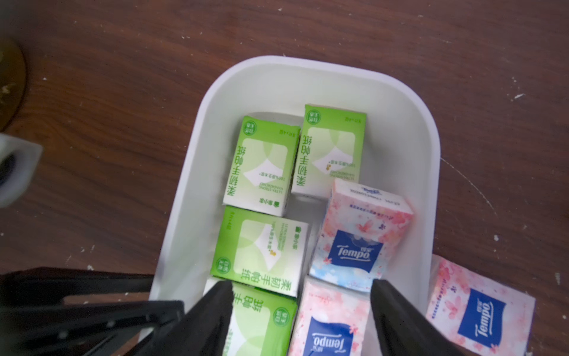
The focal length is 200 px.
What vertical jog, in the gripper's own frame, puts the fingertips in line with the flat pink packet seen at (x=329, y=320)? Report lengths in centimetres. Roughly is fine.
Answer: down 7
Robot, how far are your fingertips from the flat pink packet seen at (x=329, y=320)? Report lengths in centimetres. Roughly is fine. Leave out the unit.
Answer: 8
